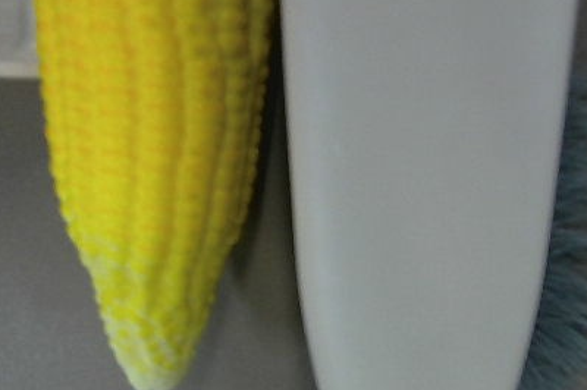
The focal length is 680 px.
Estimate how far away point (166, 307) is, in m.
0.137
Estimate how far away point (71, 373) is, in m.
0.189
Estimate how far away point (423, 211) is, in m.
0.098
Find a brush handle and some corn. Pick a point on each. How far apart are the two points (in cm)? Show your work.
Brush handle: pixel (427, 52), depth: about 9.2 cm
Corn: pixel (154, 32), depth: about 11.4 cm
Difference in the image plane: about 4.5 cm
Depth difference = 11.4 - 9.2 = 2.2 cm
Straight-line distance = sqrt(difference in the image plane^2 + depth difference^2) = sqrt(4.5^2 + 2.2^2) = 5.0 cm
